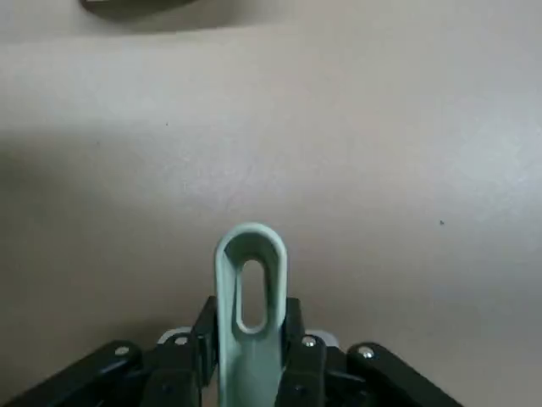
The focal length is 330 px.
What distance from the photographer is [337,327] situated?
0.746ft

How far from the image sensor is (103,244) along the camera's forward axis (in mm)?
244

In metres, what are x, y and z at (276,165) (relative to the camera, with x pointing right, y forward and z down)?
(0.003, 0.260, -0.034)

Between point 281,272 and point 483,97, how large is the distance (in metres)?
0.252

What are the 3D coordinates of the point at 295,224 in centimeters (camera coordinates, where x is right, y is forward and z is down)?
(1.7, 24.7, 1.2)

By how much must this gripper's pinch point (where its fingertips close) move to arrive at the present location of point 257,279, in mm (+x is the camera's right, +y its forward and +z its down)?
(-2, 81, 1)

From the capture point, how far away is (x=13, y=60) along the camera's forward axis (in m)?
0.288

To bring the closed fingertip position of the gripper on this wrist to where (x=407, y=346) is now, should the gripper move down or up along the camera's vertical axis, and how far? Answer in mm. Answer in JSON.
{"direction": "down", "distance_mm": 44}

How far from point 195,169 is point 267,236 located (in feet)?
0.473

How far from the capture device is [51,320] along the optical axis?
0.753 feet

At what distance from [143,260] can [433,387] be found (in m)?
0.207

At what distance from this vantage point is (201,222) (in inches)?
9.78

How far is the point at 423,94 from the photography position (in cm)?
27.6

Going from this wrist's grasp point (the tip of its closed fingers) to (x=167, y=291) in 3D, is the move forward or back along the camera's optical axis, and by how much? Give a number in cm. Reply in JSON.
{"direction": "forward", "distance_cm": 7.9}

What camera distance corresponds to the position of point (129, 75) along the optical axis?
11.18 inches

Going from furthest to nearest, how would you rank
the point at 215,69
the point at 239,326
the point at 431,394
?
the point at 215,69
the point at 239,326
the point at 431,394

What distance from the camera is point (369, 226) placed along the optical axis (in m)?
0.247

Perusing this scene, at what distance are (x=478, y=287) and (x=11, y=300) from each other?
0.334m

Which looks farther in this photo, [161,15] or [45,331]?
[161,15]

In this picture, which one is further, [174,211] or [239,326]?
[174,211]

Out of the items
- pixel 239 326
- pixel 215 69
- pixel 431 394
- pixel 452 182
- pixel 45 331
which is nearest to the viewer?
pixel 431 394

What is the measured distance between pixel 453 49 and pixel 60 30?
354 mm

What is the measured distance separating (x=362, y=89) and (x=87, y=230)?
248 millimetres

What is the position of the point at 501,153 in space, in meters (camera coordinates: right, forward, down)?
(0.184, 0.261, -0.043)

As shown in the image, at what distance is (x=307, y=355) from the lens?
0.100 m

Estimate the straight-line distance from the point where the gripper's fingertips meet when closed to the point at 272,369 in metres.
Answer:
0.025
